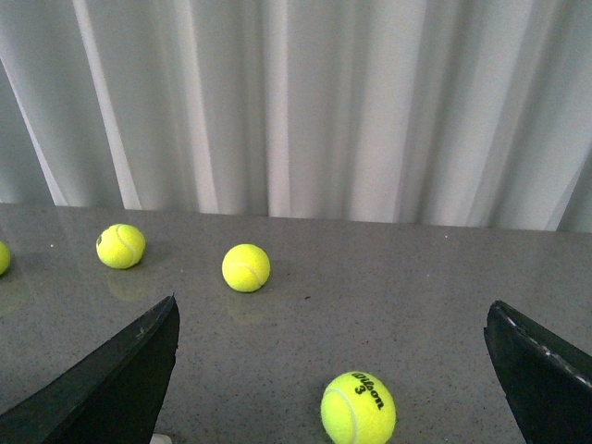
The ball at pixel x=358, y=413: left or right of the hand?
right
How far away along the pointing direction is the ball at pixel x=358, y=413 from the gripper fingertips in millimeters?
116 millimeters along the approach axis.
